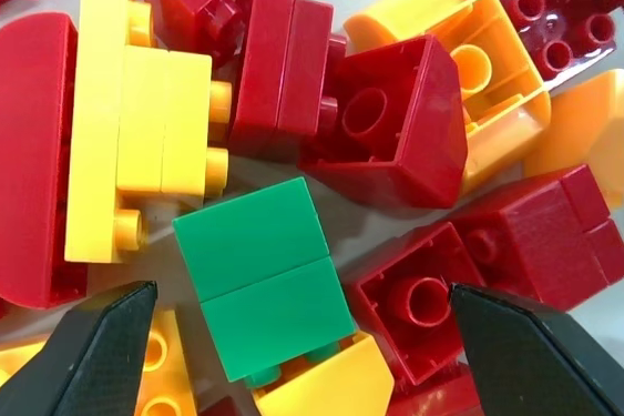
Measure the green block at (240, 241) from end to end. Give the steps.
Physical size ≈ 3.0 cm
Opposite edges: (185, 262), (316, 214)
Apparent size = √((316 − 185)² + (262 − 214)²) = 140 px
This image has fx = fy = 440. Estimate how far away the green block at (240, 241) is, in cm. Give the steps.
Depth = focal length × physical size / apparent size = 440 × 3.0 / 140 = 9.4 cm
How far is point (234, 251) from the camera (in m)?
0.095
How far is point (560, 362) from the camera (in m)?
0.067
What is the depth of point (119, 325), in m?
0.077
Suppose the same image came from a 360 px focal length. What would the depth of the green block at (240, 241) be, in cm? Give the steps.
Depth = focal length × physical size / apparent size = 360 × 3.0 / 140 = 7.7 cm
